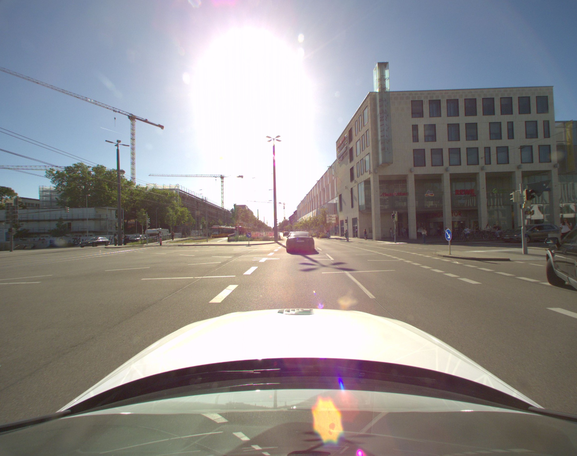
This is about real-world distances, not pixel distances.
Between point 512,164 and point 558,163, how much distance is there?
11.2m

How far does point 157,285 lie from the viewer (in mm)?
6166

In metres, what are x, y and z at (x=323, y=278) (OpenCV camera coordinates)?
(0.94, 1.56, 6.62)

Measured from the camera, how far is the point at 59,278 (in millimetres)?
7338

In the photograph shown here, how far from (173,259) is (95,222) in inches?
2157

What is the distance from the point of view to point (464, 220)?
36.1 metres

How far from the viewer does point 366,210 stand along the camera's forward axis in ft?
112

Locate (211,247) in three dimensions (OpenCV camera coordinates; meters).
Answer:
(-8.25, 2.05, 22.06)

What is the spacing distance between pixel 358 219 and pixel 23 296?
3592 cm

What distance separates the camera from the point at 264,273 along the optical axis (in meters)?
7.49

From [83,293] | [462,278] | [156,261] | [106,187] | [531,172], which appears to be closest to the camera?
[83,293]

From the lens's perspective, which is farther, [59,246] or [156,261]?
[59,246]

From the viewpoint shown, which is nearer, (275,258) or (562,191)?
(275,258)

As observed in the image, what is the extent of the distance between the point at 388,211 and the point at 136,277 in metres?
35.0

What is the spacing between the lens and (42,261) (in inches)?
497

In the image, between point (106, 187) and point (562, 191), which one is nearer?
point (562, 191)

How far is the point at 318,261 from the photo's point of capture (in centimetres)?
1002

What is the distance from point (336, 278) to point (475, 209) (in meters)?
41.2

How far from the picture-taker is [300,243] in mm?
14048

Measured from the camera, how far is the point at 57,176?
190ft

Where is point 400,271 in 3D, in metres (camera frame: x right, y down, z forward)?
(3.73, 1.53, 7.43)

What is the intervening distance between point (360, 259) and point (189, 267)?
778 cm

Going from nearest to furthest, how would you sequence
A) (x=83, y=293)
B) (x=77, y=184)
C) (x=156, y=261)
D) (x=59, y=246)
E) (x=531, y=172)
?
(x=83, y=293), (x=156, y=261), (x=531, y=172), (x=59, y=246), (x=77, y=184)
